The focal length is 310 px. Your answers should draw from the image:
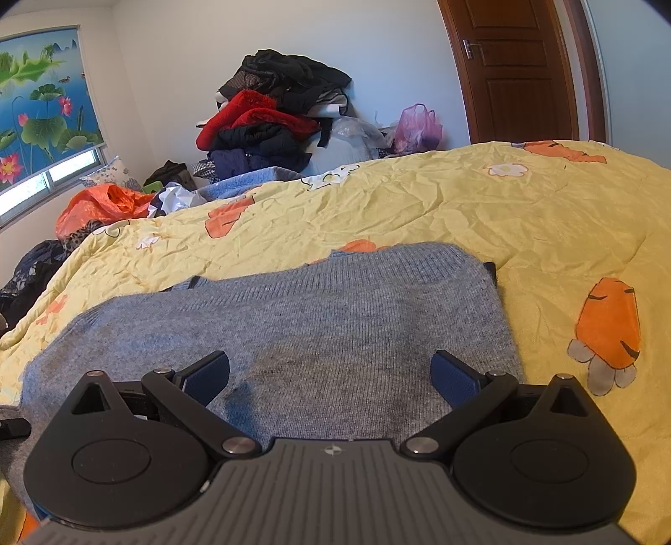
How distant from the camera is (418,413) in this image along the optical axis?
0.122 meters

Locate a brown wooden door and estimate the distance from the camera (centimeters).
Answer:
(516, 67), 147.9 centimeters

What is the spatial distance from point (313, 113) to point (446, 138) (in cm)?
96.7

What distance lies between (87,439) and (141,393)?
0.028 m

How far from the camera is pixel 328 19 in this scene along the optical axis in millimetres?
1601

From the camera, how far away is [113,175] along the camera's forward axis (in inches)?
70.03

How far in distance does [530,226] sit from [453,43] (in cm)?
210.2

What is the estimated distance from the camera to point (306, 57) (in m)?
1.739

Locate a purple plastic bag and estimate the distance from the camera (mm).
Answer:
(420, 124), 1651 mm

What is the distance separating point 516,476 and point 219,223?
48.9 cm

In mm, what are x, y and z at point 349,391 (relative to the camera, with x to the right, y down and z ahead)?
(8, 51, 140)

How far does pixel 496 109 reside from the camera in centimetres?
169.0

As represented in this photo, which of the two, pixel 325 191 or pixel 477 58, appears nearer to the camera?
pixel 325 191

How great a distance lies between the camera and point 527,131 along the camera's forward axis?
1699 mm

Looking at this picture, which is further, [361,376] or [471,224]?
[471,224]

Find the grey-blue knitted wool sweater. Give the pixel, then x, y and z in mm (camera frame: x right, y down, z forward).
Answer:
(336, 319), at (3, 22, 185)

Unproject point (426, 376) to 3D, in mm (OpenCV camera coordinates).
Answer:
(45, 46, 140)

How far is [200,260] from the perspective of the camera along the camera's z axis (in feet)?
1.234

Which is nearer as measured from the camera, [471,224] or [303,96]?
[471,224]

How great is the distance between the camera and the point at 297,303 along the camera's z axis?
208 mm
